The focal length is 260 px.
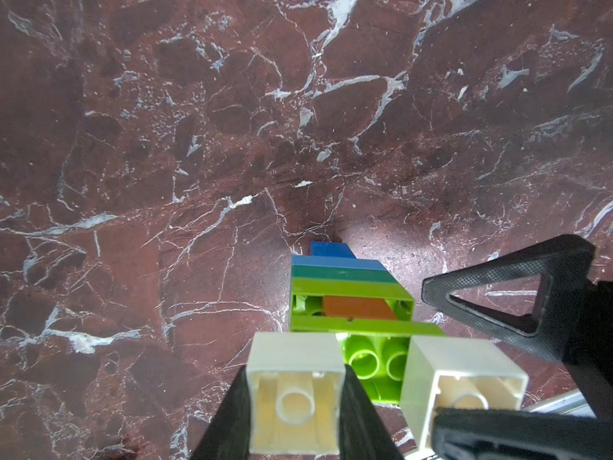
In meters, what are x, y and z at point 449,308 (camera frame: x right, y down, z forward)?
(0.087, 0.045, 0.163)

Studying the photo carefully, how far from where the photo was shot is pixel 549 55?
0.21 metres

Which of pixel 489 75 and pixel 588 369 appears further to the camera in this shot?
pixel 489 75

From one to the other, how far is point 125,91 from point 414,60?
22.5 cm

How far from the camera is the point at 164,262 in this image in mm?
223

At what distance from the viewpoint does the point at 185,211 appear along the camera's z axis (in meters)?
0.21

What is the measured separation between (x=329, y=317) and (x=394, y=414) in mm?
233

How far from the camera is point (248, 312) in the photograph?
0.24m

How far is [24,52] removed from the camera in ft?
0.59

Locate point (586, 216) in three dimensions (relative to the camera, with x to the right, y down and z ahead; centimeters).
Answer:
(25.0, -1.1, 24.2)

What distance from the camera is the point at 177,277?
22.7 cm

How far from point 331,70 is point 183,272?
0.20m

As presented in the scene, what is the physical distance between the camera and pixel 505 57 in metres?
0.21

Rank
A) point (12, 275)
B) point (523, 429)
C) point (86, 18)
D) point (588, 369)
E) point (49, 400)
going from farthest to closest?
point (49, 400) > point (12, 275) > point (86, 18) > point (588, 369) > point (523, 429)

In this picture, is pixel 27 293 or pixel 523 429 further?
pixel 27 293

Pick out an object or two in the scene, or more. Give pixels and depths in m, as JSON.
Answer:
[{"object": "lime plate", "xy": [370, 360], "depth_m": 0.112}]

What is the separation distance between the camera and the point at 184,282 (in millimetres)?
228

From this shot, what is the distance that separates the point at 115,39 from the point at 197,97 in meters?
0.07
